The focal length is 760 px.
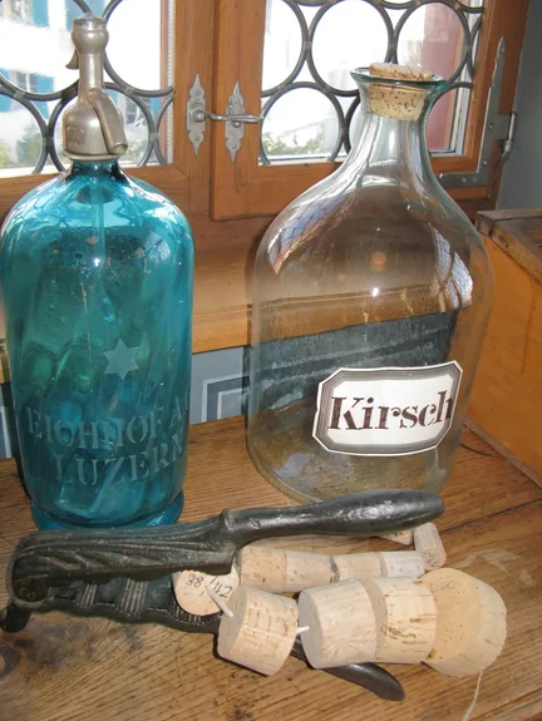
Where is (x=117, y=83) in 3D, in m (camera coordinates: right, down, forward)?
(-0.15, -0.27, 0.75)

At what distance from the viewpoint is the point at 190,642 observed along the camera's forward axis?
45 centimetres

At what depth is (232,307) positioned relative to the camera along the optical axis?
0.72m

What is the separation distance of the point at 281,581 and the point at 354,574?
0.15ft

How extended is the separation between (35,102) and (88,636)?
0.51 m

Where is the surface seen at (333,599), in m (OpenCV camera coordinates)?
(0.03, 0.13, 0.42)

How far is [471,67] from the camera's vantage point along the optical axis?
924 mm

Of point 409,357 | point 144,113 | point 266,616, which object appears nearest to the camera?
point 266,616

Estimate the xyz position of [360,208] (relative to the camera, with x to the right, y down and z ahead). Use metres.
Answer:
(0.07, -0.11, 0.56)

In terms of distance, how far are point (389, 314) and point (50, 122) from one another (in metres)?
0.38

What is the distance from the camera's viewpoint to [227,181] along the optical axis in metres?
0.80

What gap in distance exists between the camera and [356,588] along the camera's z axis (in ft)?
1.41

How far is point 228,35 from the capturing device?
736 mm

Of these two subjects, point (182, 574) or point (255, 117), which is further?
point (255, 117)

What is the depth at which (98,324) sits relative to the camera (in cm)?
48

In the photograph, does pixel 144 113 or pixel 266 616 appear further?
pixel 144 113

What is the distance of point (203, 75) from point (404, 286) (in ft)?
1.10

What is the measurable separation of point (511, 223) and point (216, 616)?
15.9 inches

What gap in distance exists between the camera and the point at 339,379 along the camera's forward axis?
0.51 meters

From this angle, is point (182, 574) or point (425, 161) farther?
point (425, 161)

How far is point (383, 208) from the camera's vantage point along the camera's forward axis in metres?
0.56

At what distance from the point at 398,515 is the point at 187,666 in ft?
0.49

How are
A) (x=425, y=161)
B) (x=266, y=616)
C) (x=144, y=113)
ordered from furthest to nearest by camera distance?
(x=144, y=113) → (x=425, y=161) → (x=266, y=616)
